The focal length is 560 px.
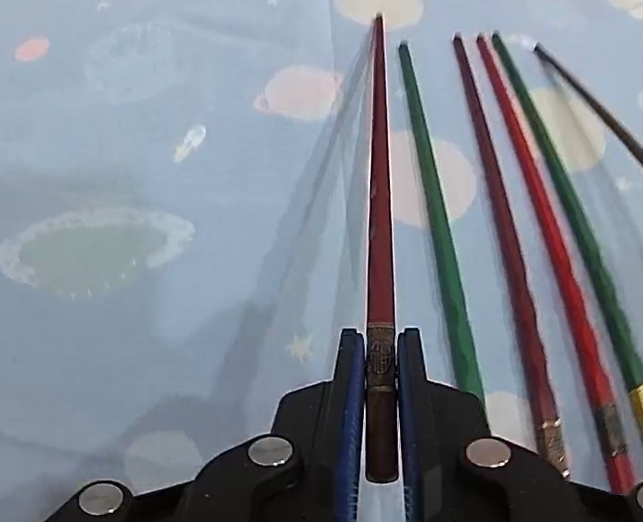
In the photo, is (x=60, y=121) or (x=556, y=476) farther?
(x=60, y=121)

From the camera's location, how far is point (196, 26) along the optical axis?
0.26m

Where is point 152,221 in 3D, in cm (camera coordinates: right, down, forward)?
(-6.3, -1.3, 19.8)

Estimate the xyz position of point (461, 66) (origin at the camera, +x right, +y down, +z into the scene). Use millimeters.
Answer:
(69, -97, 258)

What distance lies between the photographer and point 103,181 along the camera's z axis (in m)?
0.20

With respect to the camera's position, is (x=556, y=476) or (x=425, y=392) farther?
(x=425, y=392)

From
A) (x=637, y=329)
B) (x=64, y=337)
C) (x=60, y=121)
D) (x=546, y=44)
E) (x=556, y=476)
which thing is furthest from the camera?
(x=546, y=44)

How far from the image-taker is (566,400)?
179mm

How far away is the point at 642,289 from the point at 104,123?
0.24 meters

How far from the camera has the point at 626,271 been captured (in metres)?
0.21

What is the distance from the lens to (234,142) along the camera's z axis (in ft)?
0.72

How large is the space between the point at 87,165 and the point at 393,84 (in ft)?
0.47

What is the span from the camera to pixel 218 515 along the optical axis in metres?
0.07

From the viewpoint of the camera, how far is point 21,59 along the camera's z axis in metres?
0.23

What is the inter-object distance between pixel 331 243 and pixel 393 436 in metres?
0.10

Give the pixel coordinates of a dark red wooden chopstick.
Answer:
(378, 193)

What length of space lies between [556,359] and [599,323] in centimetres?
2.7

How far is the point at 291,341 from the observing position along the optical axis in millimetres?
182
